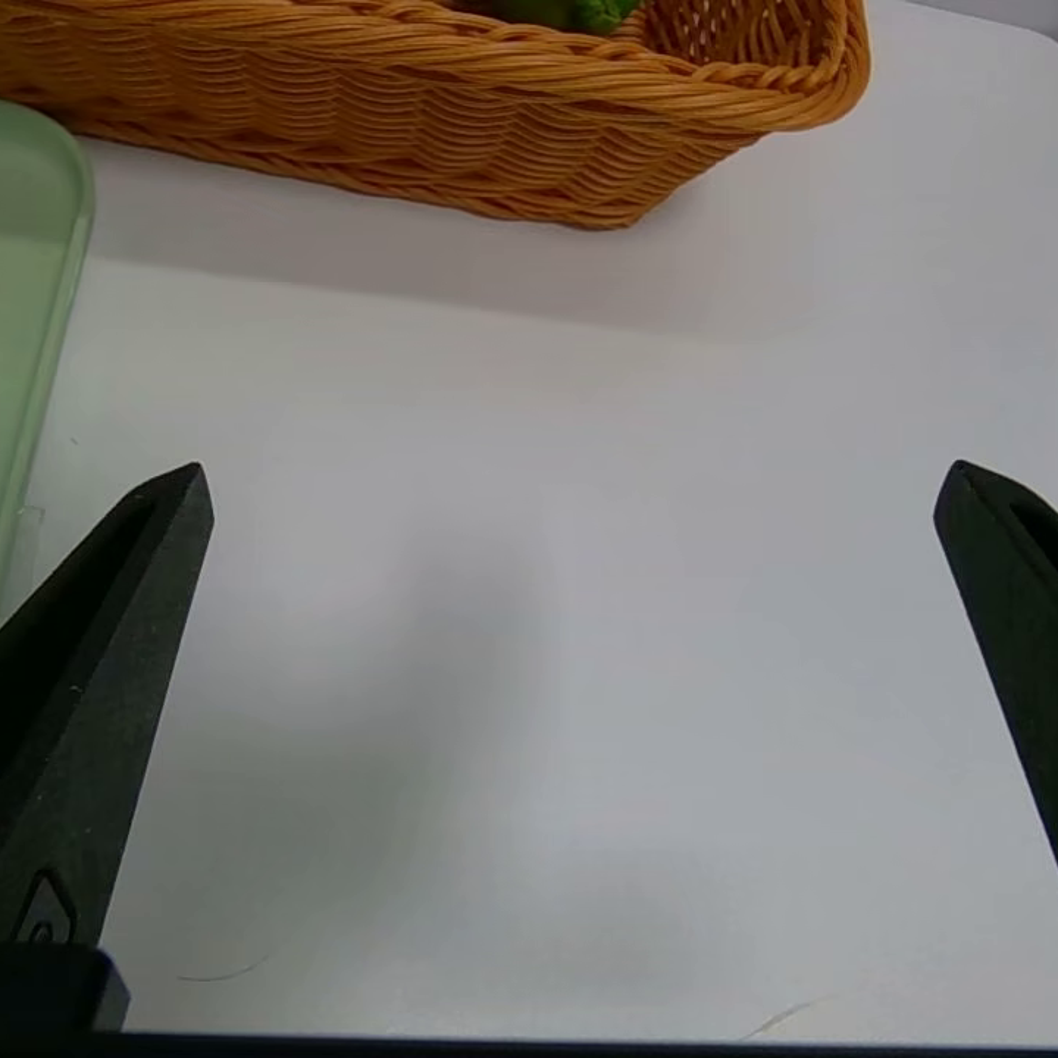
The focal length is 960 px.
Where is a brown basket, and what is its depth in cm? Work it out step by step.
Location: (418, 100)
Endpoints: (49, 113), (842, 113)
Apparent span = 842 − 49 = 793 px
Physical span ≈ 23.7 cm
Depth = focal length × physical span / apparent span = 960 × 23.7 / 793 = 28.7 cm
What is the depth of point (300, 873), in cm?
22.6
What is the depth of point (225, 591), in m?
0.254
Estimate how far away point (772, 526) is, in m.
0.299
